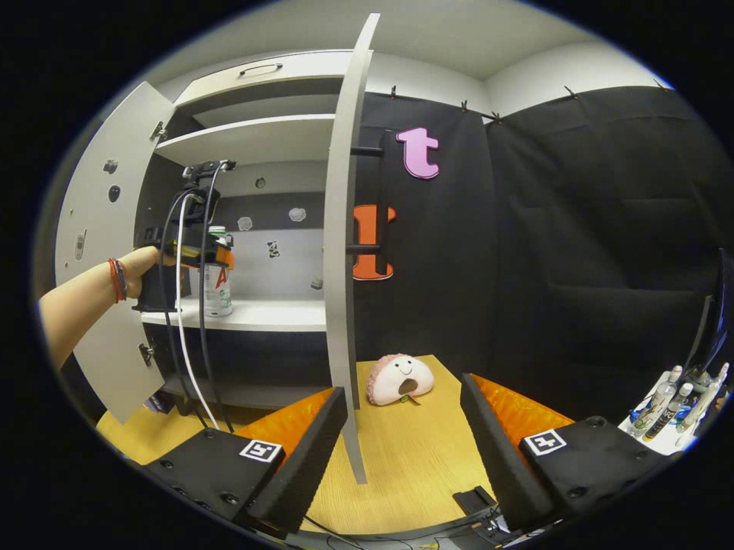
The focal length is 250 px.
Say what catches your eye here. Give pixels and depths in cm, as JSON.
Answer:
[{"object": "plush toy", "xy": [400, 378], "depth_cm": 64.2}, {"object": "desk", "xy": [410, 458], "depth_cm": 40.6}]

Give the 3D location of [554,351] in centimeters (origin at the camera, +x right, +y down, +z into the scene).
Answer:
(77.3, 36.4, 75.1)

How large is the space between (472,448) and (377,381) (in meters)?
0.343

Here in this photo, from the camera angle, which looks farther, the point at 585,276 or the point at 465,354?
the point at 465,354

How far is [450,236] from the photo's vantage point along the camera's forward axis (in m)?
0.984

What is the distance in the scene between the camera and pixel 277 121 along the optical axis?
401mm

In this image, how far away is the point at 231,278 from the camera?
0.694m

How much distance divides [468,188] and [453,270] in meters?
0.438

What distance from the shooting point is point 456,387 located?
2.365 feet

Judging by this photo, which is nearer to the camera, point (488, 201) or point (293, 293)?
point (293, 293)

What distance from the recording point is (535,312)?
862 millimetres

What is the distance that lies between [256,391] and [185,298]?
0.393 m

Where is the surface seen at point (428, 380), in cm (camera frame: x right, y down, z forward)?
(18.6, 37.4, 68.3)

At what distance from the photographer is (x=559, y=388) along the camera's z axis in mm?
688

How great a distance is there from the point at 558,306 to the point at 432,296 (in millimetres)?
550

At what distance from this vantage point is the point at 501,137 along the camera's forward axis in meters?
0.961

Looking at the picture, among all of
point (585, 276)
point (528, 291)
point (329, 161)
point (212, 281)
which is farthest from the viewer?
point (528, 291)

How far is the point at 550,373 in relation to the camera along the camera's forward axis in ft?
2.463
